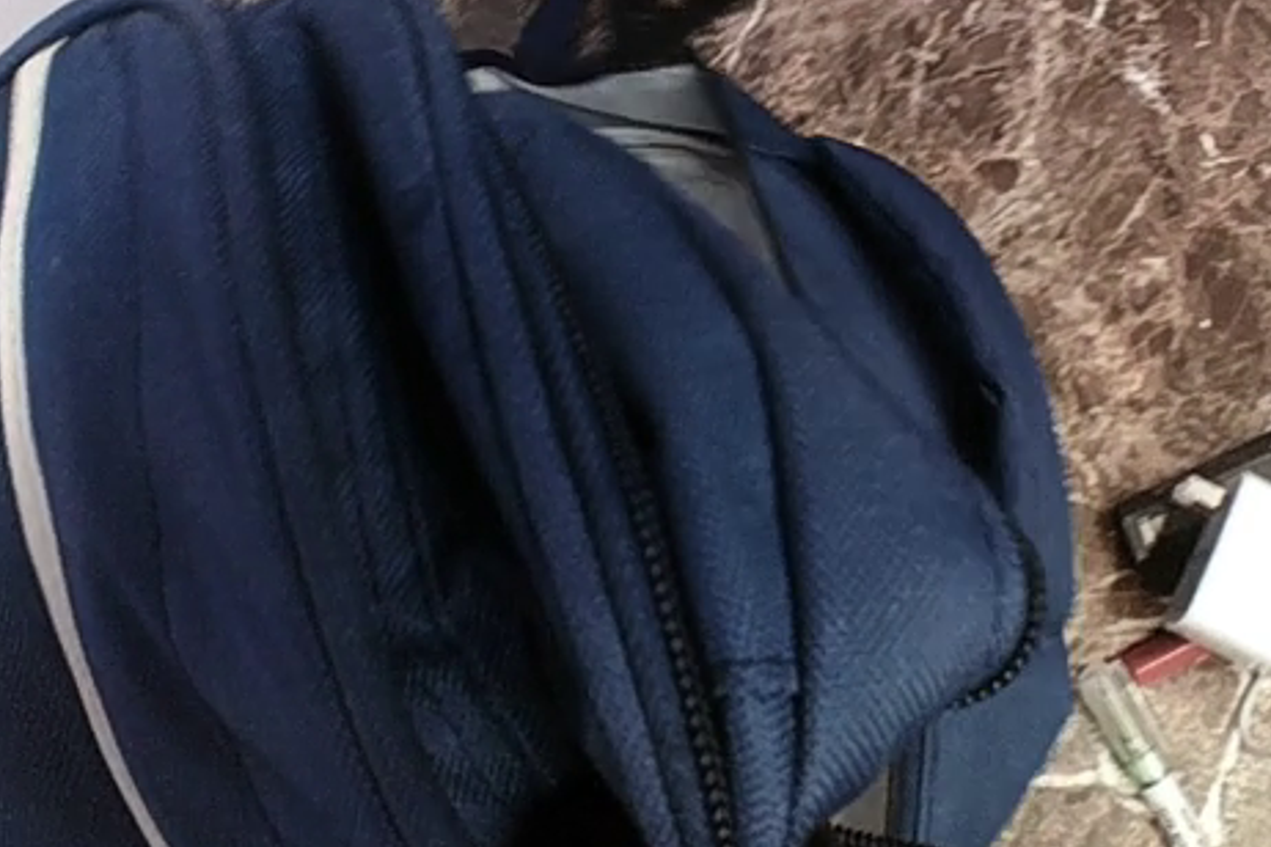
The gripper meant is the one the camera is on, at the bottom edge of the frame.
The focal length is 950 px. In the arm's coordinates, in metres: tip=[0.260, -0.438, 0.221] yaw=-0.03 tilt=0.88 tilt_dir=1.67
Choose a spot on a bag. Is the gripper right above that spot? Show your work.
Bag: at (425, 479)
Where the gripper would land: (826, 766)
Offset right in the image ~ -0.024 m
Offset up in the image ~ 0.032 m
Image right, in the arm's axes = (cos(yaw), sin(yaw)) = (cos(-0.03), sin(-0.03)) = (1.000, -0.030)
Image up, in the arm's axes = (-sin(yaw), cos(yaw)) = (0.030, 1.000)
Move = offset right * image right + offset up * image up = -0.024 * (1.000, -0.030) + 0.032 * (0.030, 1.000) = (-0.023, 0.033) m
New position = tip + move = (0.260, -0.438) + (-0.023, 0.033) = (0.237, -0.405) m
Length of the move = sqrt((-0.023)**2 + 0.033**2) = 0.040 m
Lined up (within 0.02 m)? 0.040 >= 0.02, so no
